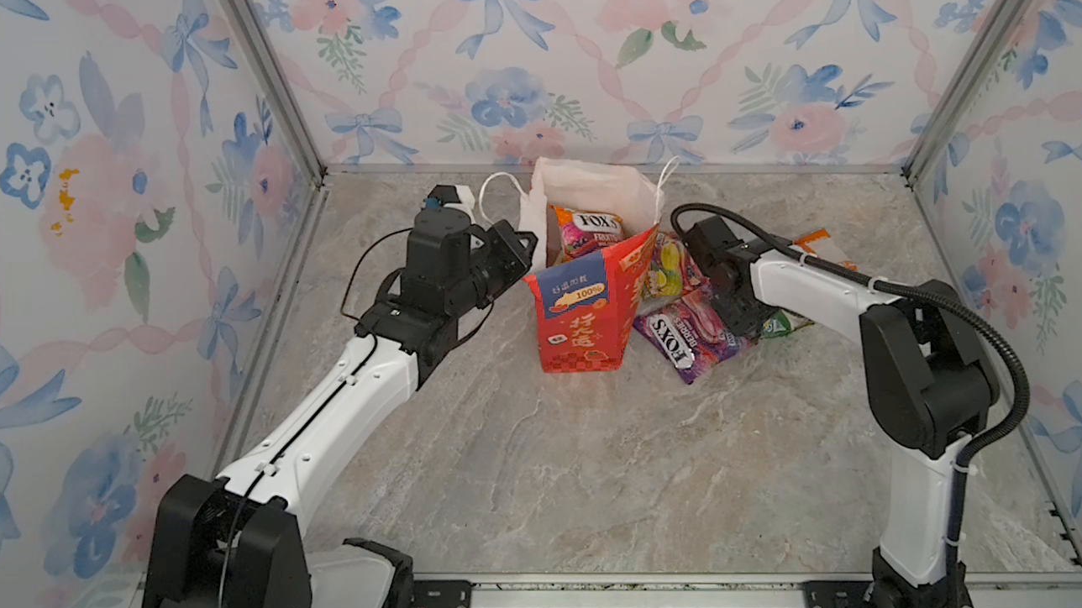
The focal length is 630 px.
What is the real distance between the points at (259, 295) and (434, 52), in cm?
51.2
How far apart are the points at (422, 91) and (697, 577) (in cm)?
88.0
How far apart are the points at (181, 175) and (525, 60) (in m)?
0.547
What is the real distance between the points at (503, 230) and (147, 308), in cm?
46.4
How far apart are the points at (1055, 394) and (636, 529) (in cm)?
63.5
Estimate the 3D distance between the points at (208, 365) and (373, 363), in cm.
53.7
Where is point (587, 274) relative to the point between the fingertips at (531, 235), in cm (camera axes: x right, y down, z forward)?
7.3, 4.8, -3.9
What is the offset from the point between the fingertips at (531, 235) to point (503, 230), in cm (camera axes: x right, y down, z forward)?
-2.4, -0.6, -10.2
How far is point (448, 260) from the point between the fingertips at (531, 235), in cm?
20.8
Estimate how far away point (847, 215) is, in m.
1.168
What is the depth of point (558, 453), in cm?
88.5
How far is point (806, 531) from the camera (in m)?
0.820
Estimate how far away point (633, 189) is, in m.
0.891
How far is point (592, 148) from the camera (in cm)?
123.2
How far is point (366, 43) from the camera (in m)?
1.057
